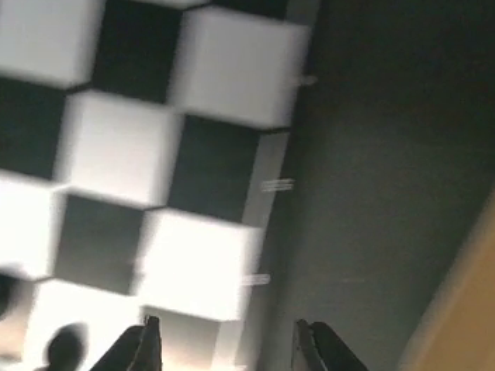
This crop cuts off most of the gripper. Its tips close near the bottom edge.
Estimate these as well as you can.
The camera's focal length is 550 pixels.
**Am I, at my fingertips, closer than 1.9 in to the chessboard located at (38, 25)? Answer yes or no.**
no

